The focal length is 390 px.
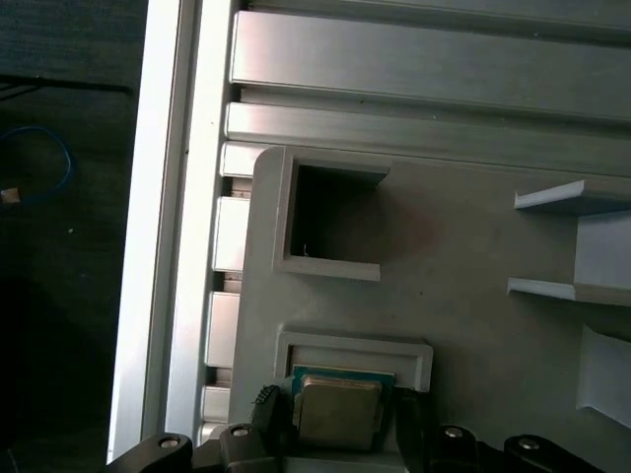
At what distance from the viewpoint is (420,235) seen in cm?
15.7

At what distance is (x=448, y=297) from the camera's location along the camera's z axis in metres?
0.158

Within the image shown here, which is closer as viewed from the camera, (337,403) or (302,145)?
(337,403)

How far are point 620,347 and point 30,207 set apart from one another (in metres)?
1.229

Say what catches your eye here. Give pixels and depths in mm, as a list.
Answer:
- deeper square pocket [331,222]: 157 mm
- shallow walled pocket [355,348]: 146 mm
- cpu [336,412]: 142 mm

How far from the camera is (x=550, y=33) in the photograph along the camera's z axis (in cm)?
17.1

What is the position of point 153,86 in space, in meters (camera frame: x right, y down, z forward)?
(-0.068, -0.066, 0.164)

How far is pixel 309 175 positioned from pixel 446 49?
0.286 ft

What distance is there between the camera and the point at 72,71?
1028 millimetres

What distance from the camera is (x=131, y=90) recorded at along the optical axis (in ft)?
3.363

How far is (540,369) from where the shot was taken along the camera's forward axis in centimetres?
15.8

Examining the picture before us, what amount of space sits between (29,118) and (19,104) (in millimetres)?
45

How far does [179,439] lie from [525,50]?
197 millimetres

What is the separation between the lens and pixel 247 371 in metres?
0.149

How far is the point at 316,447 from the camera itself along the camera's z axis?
0.477 feet

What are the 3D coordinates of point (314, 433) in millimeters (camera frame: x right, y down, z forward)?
(0, 71, 143)

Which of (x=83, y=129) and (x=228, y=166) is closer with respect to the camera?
(x=228, y=166)

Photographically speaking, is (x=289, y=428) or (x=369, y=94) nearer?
(x=289, y=428)
